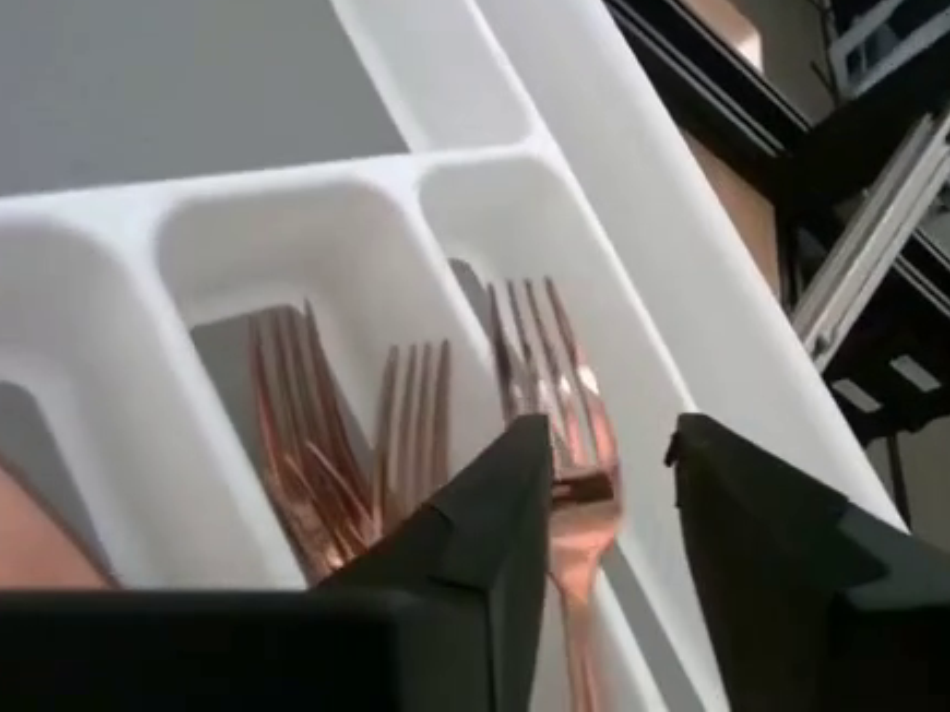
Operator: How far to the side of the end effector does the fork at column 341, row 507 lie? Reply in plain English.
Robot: Looks like 5.3cm to the left.
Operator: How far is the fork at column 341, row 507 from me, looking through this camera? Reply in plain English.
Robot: Around 14.7cm.
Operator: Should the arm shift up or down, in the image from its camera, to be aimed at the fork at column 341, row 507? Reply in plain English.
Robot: Down in the wrist-cam view.
